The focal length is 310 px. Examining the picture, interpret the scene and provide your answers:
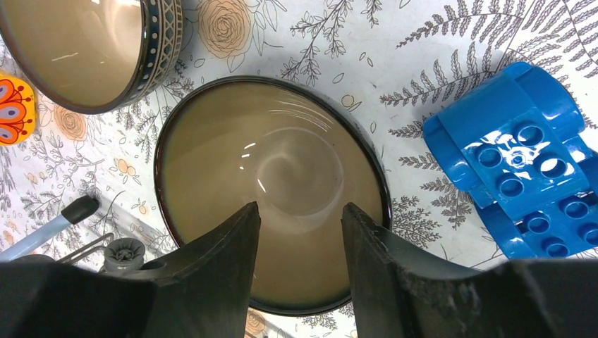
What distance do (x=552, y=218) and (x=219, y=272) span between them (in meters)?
0.154

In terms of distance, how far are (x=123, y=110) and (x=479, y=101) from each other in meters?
0.250

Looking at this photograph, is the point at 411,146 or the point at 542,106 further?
the point at 411,146

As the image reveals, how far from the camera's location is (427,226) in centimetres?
18.8

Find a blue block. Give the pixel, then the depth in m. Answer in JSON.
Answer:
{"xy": [522, 169], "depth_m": 0.126}

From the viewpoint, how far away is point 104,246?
0.302m

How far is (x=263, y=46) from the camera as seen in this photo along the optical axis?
0.187 meters

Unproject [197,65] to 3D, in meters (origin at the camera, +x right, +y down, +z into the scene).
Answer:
(-0.072, -0.073, 0.207)

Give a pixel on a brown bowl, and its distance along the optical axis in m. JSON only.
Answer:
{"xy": [275, 154], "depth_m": 0.196}

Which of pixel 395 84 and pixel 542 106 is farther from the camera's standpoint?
pixel 395 84

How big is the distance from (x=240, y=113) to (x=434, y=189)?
119 mm

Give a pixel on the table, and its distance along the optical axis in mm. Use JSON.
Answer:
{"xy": [437, 57], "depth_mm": 157}

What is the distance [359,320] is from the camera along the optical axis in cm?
10.9

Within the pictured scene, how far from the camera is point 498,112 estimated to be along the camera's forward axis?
126 mm

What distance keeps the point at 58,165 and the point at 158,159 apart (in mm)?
219

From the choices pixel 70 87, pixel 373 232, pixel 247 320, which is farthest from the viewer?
pixel 247 320

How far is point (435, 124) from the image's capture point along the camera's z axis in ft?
0.485

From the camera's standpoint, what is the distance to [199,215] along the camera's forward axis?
175 millimetres

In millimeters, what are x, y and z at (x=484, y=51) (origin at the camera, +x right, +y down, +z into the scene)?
(90, -60, 149)

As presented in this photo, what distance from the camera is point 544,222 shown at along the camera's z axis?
145 millimetres
